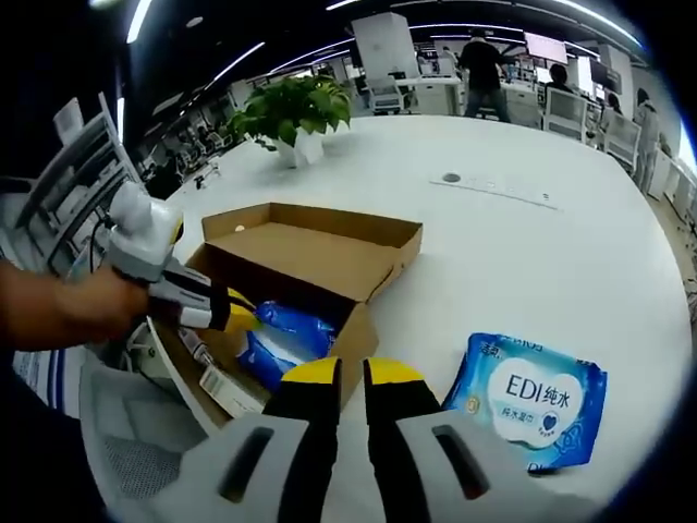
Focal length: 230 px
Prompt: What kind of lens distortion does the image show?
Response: Strong fisheye curvature with dark corners

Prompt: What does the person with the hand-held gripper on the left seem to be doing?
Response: They seem to be placing items into, or taking them out of, an open cardboard box.

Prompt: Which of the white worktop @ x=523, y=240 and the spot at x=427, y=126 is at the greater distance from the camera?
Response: spot at x=427, y=126

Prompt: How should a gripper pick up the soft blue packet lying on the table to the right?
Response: Grip it gently by its sides so the soft packaging isn't crushed or torn.

